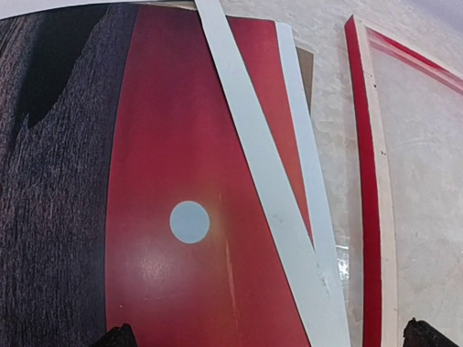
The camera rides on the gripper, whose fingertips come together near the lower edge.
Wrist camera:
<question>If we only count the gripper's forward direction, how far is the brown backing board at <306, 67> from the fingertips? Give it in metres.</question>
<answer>0.239 metres.</answer>
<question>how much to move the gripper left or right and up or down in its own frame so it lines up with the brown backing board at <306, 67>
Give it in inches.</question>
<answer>Right 1.5 inches and up 2.4 inches.</answer>
